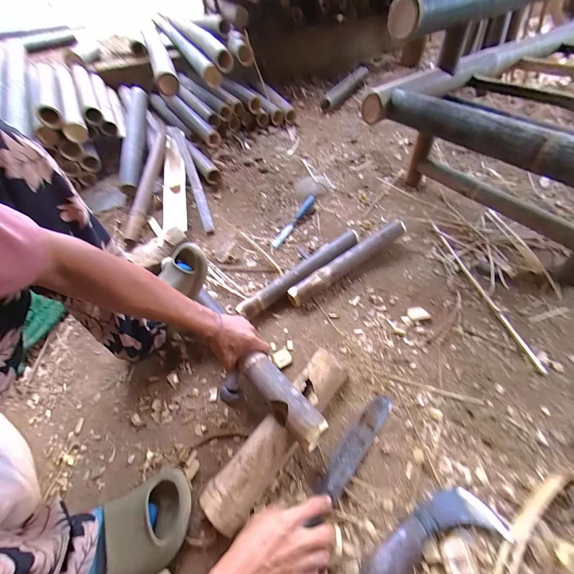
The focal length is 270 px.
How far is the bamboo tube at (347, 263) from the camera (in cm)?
69.2
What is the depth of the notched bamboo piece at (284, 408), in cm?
45.9
